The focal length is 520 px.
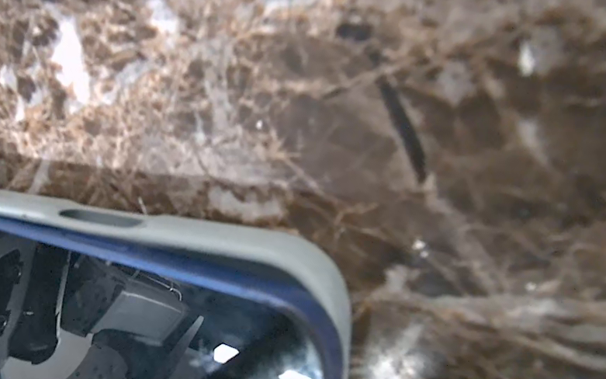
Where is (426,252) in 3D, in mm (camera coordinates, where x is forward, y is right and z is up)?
(89, 19, -10)

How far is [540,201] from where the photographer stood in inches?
3.23

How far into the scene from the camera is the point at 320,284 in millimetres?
89

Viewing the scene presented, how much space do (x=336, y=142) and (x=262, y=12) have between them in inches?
0.92

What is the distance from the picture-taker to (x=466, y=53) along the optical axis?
0.081 m

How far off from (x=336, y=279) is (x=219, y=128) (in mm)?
33

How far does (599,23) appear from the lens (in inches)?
2.95

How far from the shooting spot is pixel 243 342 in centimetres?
9.0

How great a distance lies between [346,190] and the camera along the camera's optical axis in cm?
9.1

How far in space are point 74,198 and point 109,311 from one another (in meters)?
0.029

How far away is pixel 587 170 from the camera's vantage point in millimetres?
79

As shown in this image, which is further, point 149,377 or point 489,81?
point 149,377

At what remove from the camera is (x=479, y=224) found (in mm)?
86

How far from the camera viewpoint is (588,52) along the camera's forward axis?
0.076 metres

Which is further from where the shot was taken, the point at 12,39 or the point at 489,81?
the point at 12,39

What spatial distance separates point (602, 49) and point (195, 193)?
67 mm

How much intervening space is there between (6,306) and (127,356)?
0.121 feet

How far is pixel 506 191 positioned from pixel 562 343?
0.95 inches

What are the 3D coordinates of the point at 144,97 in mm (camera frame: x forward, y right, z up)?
(100, -32, 17)

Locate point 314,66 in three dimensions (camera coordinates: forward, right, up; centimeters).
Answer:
(8.8, 0.1, 1.8)
